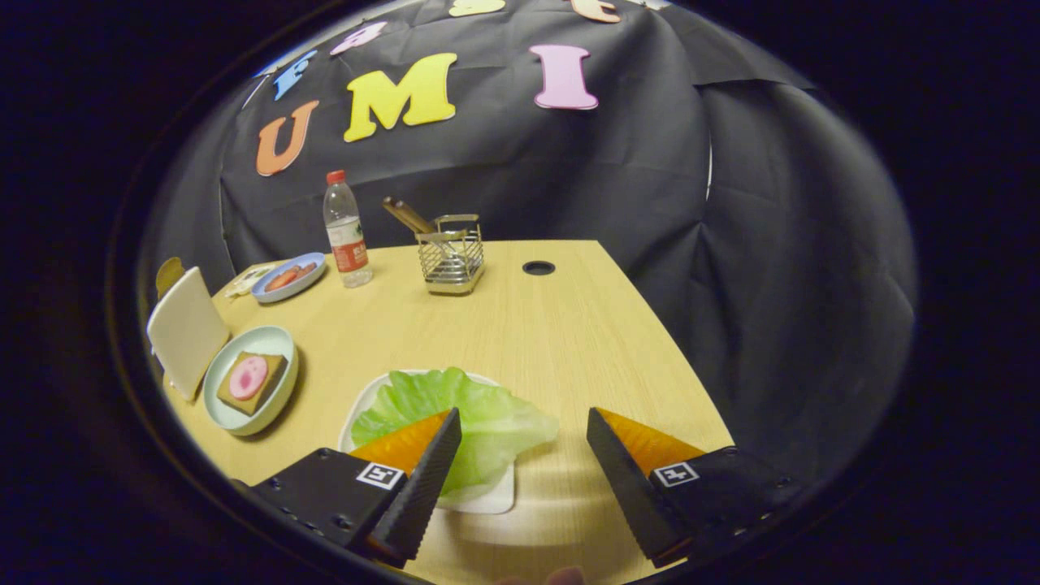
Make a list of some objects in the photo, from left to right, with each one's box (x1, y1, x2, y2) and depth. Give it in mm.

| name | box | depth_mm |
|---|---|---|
| plastic water bottle | [323, 170, 372, 288] | 330 |
| green lettuce leaf | [350, 367, 559, 503] | 160 |
| metal wire basket | [415, 214, 484, 295] | 368 |

